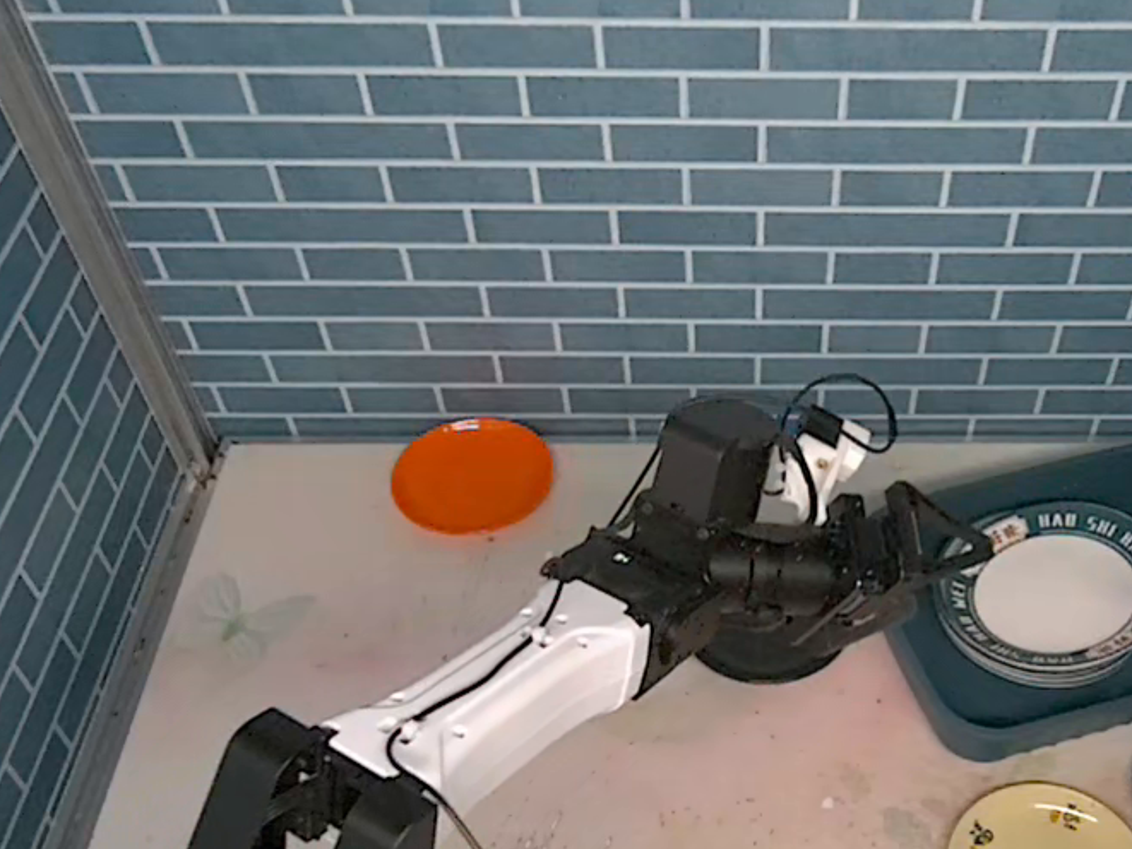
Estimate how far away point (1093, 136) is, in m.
1.024
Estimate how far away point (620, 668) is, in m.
0.646
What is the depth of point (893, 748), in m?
1.030
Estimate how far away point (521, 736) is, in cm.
58.8
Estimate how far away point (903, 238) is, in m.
1.095
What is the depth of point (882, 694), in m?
1.059
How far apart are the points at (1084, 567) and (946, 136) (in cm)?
38.1
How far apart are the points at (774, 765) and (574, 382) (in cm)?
44.9
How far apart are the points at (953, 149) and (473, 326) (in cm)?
46.6
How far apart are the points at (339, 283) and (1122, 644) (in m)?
0.753
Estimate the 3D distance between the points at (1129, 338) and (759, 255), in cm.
36.2
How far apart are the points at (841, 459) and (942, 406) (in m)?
0.459
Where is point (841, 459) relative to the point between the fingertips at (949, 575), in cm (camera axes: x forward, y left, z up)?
-1.3, 7.3, 7.6
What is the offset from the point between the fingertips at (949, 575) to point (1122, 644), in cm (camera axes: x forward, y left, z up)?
13.7, -15.5, -5.5
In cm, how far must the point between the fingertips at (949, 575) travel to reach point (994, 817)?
23.9
